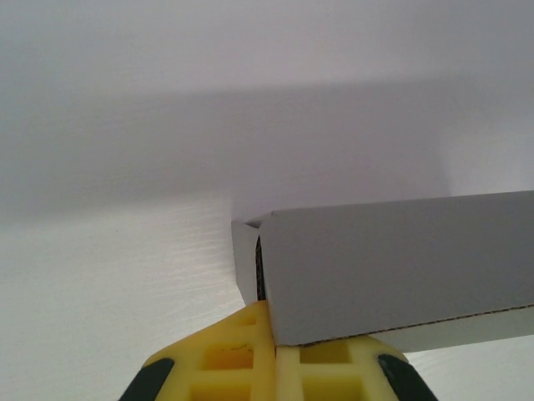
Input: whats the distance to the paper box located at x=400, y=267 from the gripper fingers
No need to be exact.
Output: around 4 centimetres
